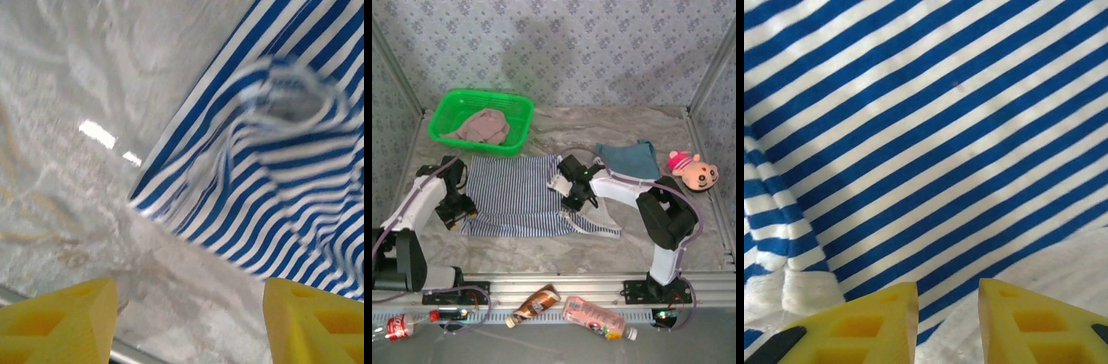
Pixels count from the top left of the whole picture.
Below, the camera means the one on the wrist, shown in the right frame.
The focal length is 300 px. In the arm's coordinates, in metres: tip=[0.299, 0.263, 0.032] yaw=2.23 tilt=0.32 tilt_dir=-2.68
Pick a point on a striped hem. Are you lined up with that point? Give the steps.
Striped hem: at (771, 204)
Where the gripper would land: (944, 271)
Gap right in the picture ≈ -0.060 m
Gap up in the picture ≈ 0.027 m
Picture right, in the arm's axes = (cos(yaw), sin(yaw)) = (cos(2.23), sin(2.23)) = (-0.612, 0.790)
Picture up, in the arm's axes = (-sin(yaw), cos(yaw)) = (-0.790, -0.612)
Move = gap right · picture right + gap up · picture up = -0.060 · (-0.612, 0.790) + 0.027 · (-0.790, -0.612) = (0.015, -0.064) m
Target = tip + move = (0.299, 0.263) + (0.015, -0.064) = (0.314, 0.199) m
Distance to move = √(0.015² + (-0.064)²) = 0.066 m
Lined up (within 0.02 m)? 0.066 ≥ 0.02, so no
